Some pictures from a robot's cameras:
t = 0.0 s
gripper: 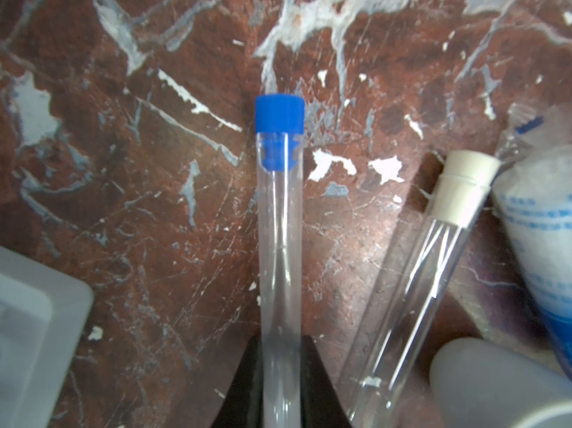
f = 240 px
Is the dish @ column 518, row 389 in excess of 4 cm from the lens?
Yes

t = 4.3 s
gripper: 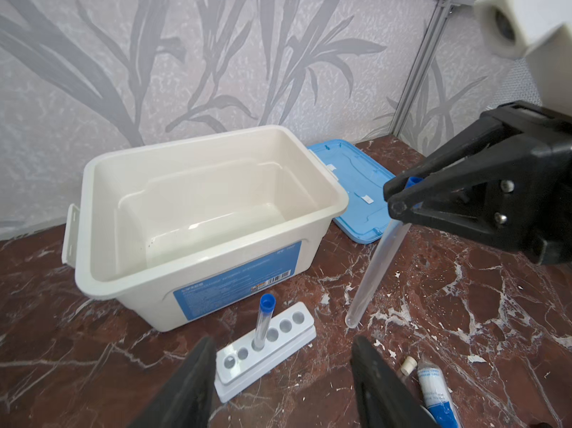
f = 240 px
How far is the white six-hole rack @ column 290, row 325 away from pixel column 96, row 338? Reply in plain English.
The 3D distance between the white six-hole rack @ column 290, row 325 and pixel column 96, row 338 comes to 28.8 cm.

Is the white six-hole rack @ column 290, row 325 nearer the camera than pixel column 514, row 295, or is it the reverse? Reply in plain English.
Out of the white six-hole rack @ column 290, row 325 and pixel column 514, row 295, closest to the camera is the white six-hole rack @ column 290, row 325.

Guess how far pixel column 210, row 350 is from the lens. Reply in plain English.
In camera coordinates, pixel column 210, row 350 has a depth of 8.9 cm.

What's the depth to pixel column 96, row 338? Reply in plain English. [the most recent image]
Pixel column 96, row 338 appears at a camera distance of 35.1 cm.

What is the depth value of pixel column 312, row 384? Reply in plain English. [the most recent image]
The distance between the lens and pixel column 312, row 384 is 33.9 cm.

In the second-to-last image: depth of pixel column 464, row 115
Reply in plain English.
Pixel column 464, row 115 appears at a camera distance of 8.7 cm.

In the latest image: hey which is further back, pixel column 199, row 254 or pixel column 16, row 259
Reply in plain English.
When pixel column 199, row 254 and pixel column 16, row 259 are compared by camera distance, the farther is pixel column 16, row 259.

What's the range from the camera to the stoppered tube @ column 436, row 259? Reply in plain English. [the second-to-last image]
Relative to the camera, the stoppered tube @ column 436, row 259 sits at a depth of 9.4 cm.

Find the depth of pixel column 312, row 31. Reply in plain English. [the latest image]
From the lens, pixel column 312, row 31 is about 54.2 cm away.

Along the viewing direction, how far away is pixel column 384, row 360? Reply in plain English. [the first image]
The camera is separated from pixel column 384, row 360 by 10.2 cm.

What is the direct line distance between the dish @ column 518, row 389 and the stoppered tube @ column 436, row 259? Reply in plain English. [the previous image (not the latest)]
A straight line from the dish @ column 518, row 389 to the stoppered tube @ column 436, row 259 would be 4.0 cm long.

